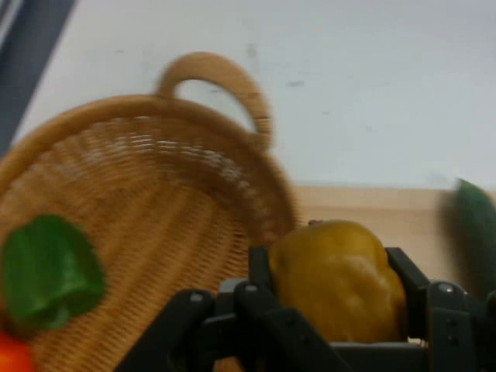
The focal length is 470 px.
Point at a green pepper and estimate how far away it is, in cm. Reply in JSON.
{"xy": [49, 271], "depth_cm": 35.0}
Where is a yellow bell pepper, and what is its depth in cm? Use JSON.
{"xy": [337, 280], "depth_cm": 14.6}
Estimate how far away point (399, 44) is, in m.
0.52
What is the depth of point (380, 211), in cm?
43.3
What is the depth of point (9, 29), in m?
0.55
